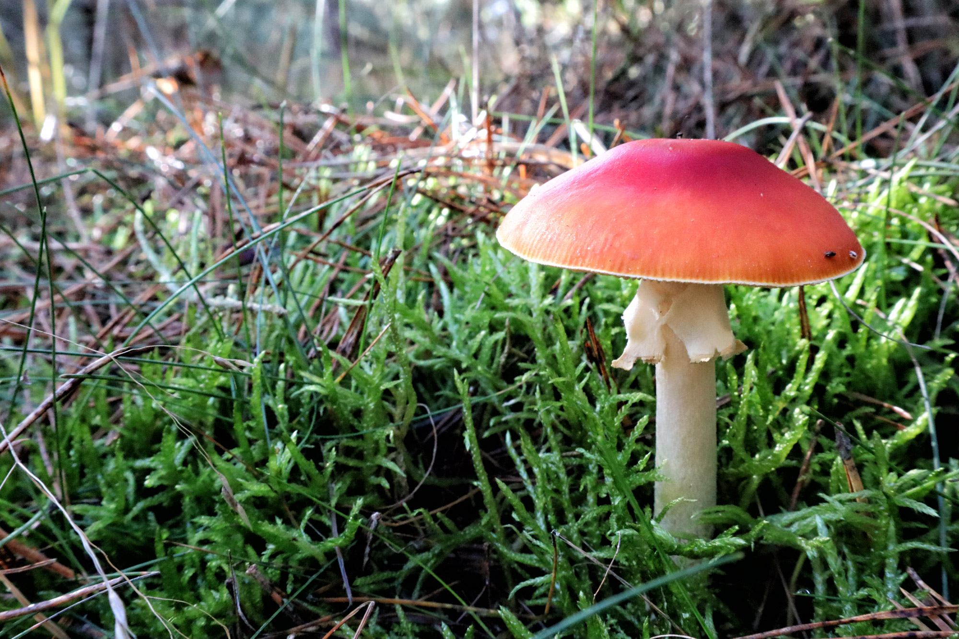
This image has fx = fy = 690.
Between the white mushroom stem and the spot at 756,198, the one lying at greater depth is the white mushroom stem.
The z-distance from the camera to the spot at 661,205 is 6.9 in.
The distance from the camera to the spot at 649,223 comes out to 6.8 in.
